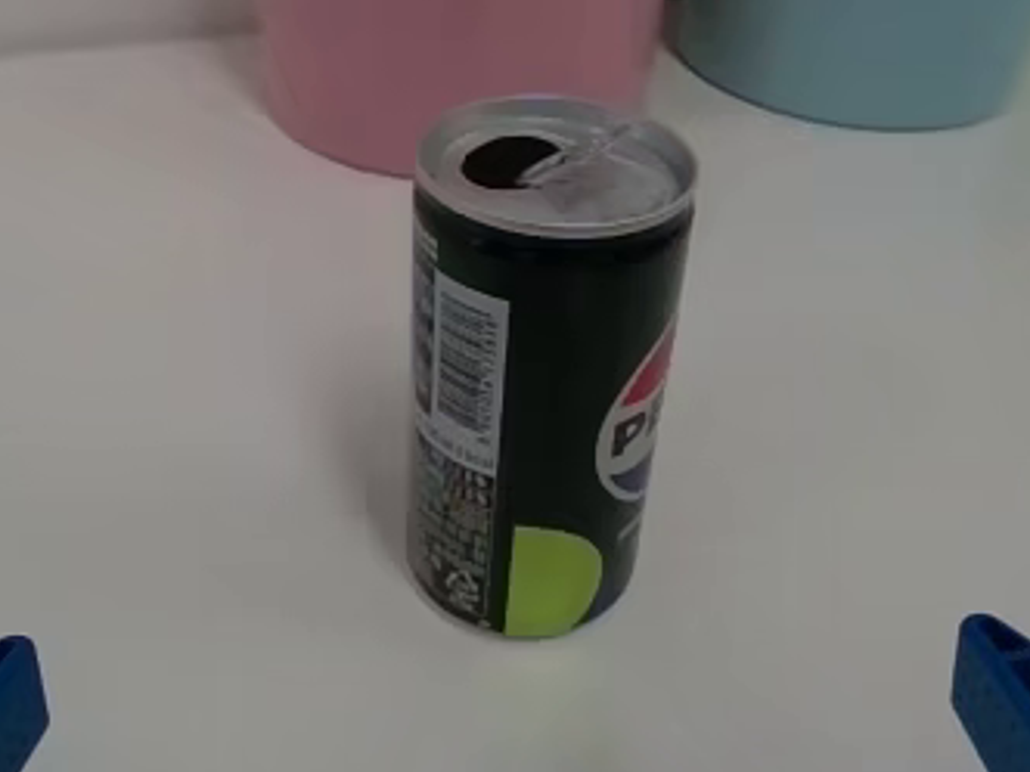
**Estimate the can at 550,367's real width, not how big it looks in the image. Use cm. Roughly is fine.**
About 5 cm.

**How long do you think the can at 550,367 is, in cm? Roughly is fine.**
11 cm or so.

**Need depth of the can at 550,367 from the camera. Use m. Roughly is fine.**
Depth: 0.22 m.

